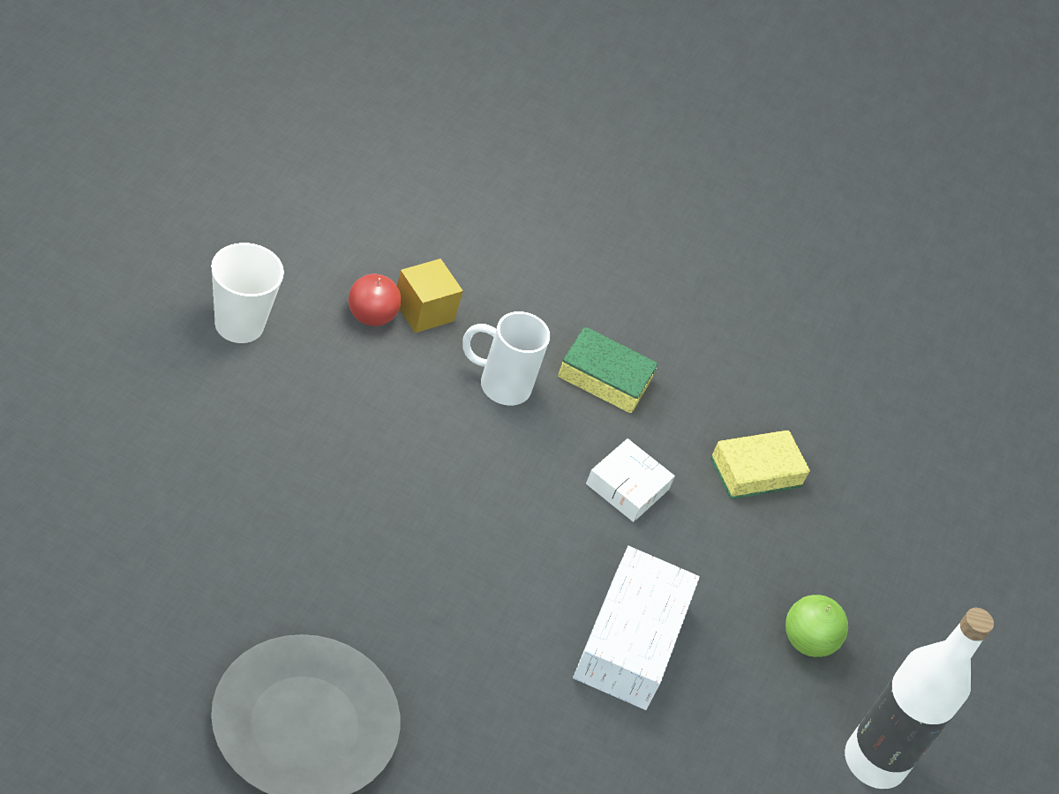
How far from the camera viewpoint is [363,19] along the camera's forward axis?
276.5cm

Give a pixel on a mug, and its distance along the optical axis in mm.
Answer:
[510, 356], 2287 mm

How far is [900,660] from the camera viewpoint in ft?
7.34

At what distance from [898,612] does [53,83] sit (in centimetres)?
133.0

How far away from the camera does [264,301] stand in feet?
7.42

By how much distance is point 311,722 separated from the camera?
6.591 feet

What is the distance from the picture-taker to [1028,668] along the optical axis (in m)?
2.27

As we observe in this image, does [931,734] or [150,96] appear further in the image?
[150,96]

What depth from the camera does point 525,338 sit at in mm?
2349

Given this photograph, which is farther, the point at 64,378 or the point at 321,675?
the point at 64,378

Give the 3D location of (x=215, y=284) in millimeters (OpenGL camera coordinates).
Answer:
(-380, 136, -2251)

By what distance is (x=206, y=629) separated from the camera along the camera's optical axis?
2.06m

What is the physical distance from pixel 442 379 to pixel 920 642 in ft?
2.21

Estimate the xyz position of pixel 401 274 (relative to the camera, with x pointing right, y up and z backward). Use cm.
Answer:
(-16.5, 15.7, -238.3)

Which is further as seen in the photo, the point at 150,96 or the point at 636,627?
the point at 150,96

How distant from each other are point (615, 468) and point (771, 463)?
206 mm

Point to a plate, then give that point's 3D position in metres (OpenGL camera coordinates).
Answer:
(305, 716), at (-0.242, -0.346, -2.011)

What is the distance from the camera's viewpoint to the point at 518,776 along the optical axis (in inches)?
79.76

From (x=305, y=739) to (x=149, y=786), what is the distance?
0.564ft
